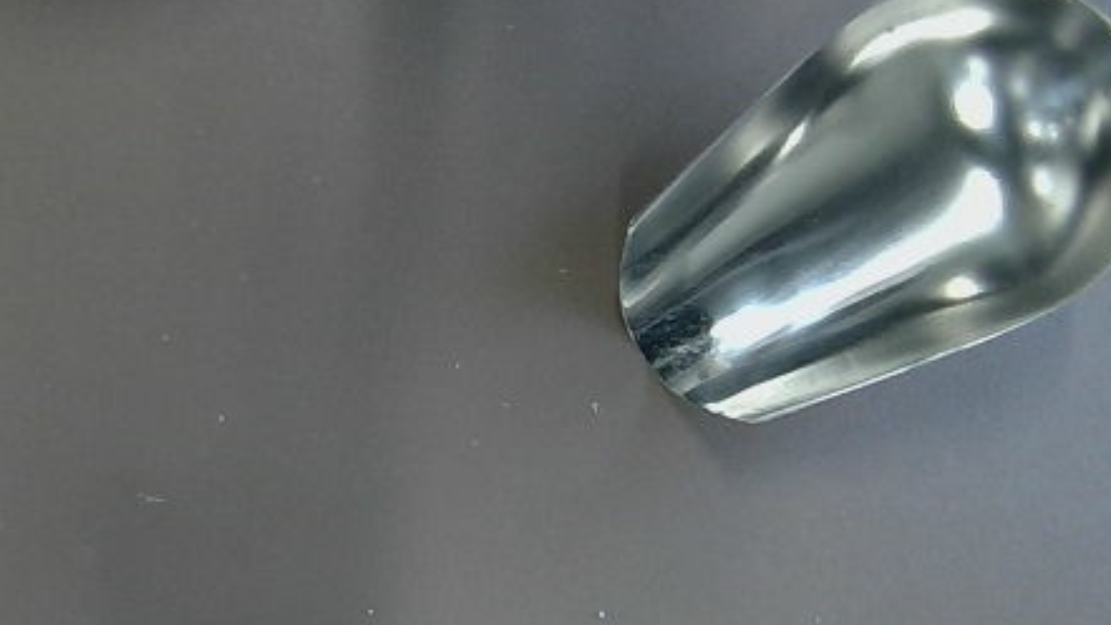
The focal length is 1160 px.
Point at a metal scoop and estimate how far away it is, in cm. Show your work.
Position in the image: (945, 175)
Edges: (872, 9), (1027, 318)
Span in pixels = sqrt((1027 - 872)^2 + (318 - 9)^2) = 346 px
True span: about 9.5 cm
Depth = focal length * true span / span in pixels = 1160 * 9.5 / 346 = 31.8 cm
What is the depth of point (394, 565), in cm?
35.3
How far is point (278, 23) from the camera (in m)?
0.359
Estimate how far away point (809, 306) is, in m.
0.329
